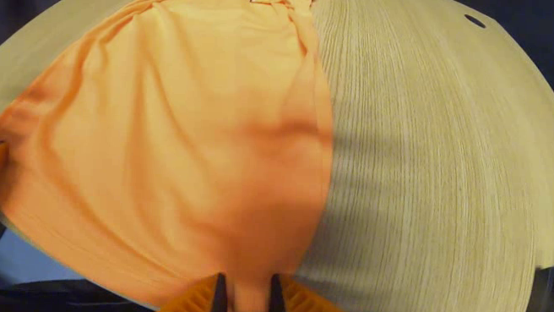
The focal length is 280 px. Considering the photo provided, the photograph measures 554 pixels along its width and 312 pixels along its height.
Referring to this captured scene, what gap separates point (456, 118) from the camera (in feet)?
0.680

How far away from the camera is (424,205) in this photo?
15.9 centimetres

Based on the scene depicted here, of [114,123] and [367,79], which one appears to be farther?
[367,79]

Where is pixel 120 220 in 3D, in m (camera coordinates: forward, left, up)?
(0.136, 0.092, -0.043)

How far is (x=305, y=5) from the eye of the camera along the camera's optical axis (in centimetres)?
28.6

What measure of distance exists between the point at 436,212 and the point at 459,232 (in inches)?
1.04

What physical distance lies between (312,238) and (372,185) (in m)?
0.056

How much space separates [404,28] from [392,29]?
0.028 m

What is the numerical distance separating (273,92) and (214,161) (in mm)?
76

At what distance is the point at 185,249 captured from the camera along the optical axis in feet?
0.439

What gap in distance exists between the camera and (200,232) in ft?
0.457

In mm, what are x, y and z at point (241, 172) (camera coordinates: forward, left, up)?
(161, 21, -11)

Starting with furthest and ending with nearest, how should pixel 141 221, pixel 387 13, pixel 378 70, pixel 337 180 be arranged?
pixel 387 13, pixel 378 70, pixel 337 180, pixel 141 221

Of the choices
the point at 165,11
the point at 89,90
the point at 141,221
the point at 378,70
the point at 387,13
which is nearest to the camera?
the point at 141,221

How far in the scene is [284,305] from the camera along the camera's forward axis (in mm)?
104

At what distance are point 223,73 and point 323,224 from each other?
0.151 meters

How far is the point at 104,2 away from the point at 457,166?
0.568 m

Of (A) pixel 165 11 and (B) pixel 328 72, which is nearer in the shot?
(B) pixel 328 72

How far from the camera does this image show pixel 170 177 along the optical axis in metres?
0.155

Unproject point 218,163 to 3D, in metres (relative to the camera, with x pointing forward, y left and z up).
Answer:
(0.163, 0.036, -0.005)

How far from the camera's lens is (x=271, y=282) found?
128 mm

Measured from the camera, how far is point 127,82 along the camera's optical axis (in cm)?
19.4

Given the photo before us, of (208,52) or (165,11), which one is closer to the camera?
(208,52)
